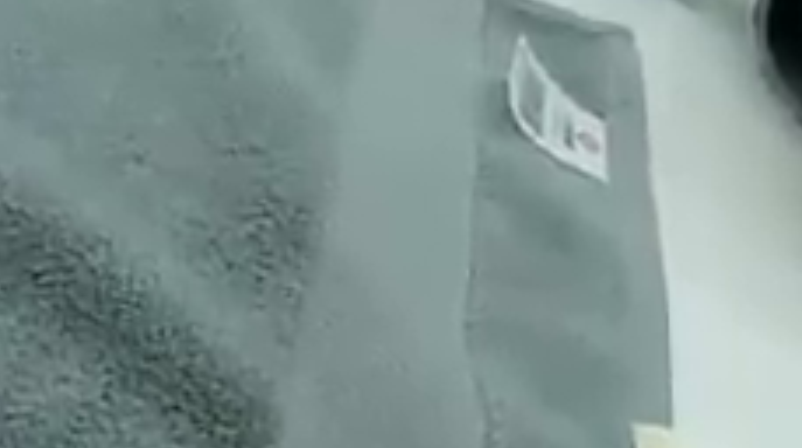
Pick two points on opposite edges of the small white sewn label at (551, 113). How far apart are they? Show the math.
True size ≈ 4.4 cm
Endpoints: (509, 69), (608, 173)
Size in pixels = √((608 − 509)² + (173 − 69)²) = 144 px
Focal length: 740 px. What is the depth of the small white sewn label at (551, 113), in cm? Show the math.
Depth = focal length × true size ÷ size in pixels = 740 × 4.4 ÷ 144 = 22.6 cm
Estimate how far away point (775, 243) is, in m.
0.23
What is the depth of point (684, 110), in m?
0.27
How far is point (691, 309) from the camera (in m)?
0.19
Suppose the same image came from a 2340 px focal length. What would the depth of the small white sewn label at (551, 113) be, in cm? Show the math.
Depth = focal length × true size ÷ size in pixels = 2340 × 4.4 ÷ 144 = 71.5 cm
